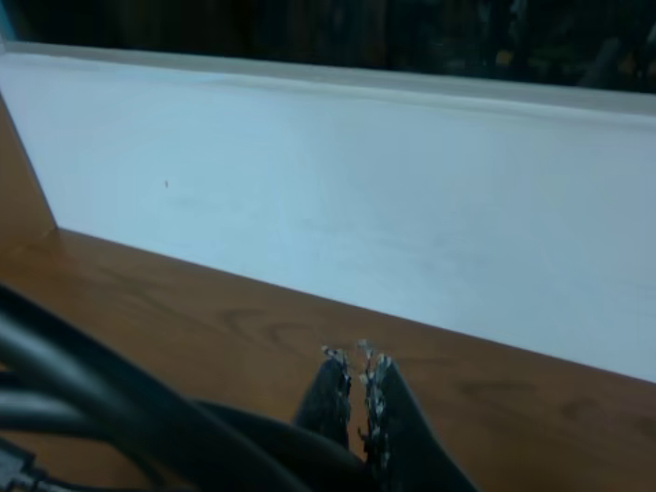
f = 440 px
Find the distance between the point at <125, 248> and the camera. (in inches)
37.1 in.
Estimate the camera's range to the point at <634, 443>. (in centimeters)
53.5 cm.
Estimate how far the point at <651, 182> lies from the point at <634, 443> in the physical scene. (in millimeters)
326 mm.
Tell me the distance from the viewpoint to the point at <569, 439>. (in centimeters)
54.4 cm.
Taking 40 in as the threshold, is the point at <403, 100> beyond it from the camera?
No.
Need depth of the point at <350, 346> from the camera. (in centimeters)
69.2 cm.
